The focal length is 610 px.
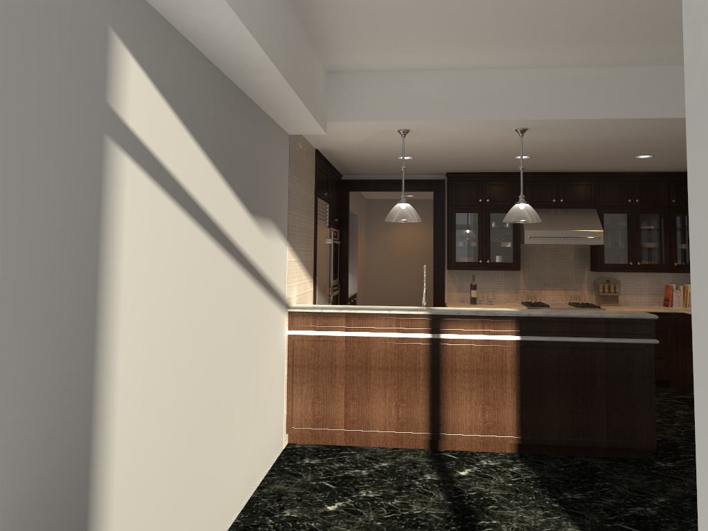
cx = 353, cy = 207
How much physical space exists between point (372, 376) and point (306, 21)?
273cm

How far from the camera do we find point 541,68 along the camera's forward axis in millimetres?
4782

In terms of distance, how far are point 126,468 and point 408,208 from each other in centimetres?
330

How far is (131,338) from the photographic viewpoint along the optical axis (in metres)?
2.23

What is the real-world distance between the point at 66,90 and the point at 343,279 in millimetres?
6567

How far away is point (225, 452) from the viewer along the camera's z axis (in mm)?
3320

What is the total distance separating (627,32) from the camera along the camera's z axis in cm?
400

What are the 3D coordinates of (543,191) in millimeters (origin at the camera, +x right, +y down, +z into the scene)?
(2401, -203, 7751)

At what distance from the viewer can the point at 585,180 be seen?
7.70 meters

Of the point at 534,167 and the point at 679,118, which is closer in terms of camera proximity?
the point at 679,118

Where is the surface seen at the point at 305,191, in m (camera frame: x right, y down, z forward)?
(-0.45, -0.15, 5.66)

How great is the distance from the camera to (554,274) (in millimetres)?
7935

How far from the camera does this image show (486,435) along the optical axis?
15.4 ft

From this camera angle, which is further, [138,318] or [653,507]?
[653,507]

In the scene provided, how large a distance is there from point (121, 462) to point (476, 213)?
20.3 feet

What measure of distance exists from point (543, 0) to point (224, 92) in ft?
6.21

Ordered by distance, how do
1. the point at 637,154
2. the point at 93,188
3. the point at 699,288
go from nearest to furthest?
the point at 699,288
the point at 93,188
the point at 637,154

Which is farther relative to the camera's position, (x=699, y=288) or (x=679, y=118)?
(x=679, y=118)

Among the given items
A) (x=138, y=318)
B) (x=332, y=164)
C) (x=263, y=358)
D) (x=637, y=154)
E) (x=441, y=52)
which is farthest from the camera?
(x=332, y=164)

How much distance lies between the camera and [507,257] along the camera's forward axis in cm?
773

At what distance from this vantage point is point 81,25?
1.89 m

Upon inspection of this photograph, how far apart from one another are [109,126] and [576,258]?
7.00 metres

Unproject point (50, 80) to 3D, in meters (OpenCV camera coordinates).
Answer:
(-0.86, -0.36, 1.73)
